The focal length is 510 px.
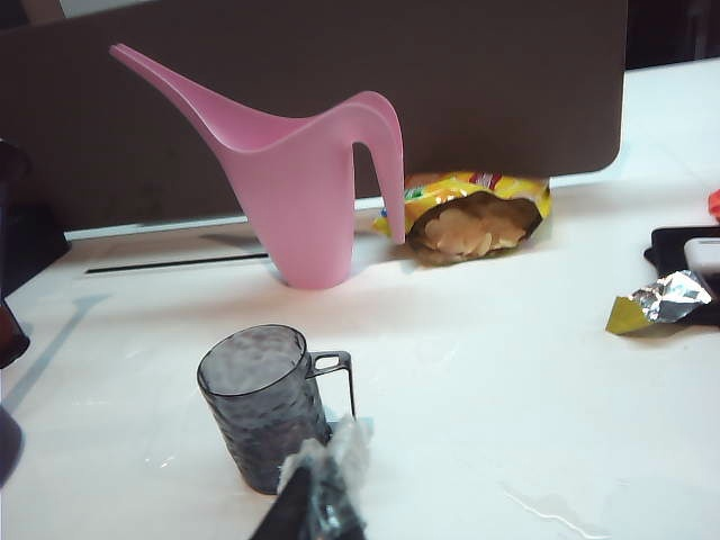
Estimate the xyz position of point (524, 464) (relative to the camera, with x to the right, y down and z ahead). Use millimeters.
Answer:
(110, 135, 356)

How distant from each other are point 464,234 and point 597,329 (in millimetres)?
209

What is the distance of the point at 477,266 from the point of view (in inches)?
23.60

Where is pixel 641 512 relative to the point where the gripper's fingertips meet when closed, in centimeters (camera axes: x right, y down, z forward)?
(17.6, 11.1, 21.5)

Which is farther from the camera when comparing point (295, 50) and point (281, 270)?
point (295, 50)

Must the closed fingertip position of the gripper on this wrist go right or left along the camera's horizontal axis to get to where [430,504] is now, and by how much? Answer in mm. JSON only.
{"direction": "right", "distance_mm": 51}

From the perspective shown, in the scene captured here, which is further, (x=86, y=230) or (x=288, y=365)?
(x=86, y=230)

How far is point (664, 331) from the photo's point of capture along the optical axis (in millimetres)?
446

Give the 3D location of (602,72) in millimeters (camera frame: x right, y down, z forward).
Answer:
(302, -251, 659)

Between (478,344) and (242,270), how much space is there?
36.2 cm

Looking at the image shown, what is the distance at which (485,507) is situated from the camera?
0.333 m

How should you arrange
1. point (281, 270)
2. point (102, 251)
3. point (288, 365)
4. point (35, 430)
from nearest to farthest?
point (288, 365) → point (35, 430) → point (281, 270) → point (102, 251)

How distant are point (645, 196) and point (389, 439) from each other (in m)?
0.505

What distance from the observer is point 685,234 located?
559mm

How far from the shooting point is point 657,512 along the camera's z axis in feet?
1.012

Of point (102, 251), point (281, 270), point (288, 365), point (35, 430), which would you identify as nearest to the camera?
point (288, 365)

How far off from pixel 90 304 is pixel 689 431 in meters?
0.687

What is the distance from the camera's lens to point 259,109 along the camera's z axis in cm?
74.1

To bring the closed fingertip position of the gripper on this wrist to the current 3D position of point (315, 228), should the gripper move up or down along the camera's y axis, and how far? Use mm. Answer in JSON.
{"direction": "up", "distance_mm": 81}

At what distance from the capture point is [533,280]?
0.552m

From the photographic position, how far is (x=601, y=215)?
656mm

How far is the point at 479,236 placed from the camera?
0.617 metres

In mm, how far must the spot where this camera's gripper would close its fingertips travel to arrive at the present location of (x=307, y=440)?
281

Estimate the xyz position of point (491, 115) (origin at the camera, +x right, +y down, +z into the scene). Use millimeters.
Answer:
(171, -210, 704)

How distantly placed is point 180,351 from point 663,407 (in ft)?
1.492

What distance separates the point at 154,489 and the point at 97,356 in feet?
0.790

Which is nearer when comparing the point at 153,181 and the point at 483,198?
the point at 483,198
